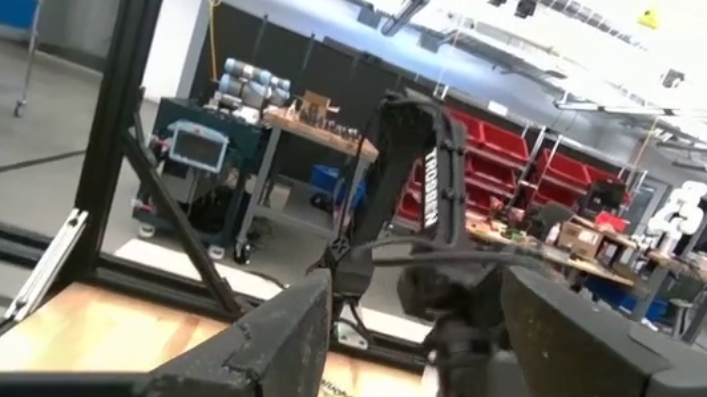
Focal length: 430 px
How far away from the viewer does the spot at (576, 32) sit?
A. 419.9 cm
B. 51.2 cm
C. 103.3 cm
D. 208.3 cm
A. 419.9 cm
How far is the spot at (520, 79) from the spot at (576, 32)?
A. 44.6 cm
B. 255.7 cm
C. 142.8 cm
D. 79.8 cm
D. 79.8 cm
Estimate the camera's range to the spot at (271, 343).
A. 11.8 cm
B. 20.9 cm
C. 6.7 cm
C. 6.7 cm
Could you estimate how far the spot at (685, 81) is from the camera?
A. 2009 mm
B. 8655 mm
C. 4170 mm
C. 4170 mm
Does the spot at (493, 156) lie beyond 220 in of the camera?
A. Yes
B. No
B. No
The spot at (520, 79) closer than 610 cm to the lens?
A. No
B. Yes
B. Yes
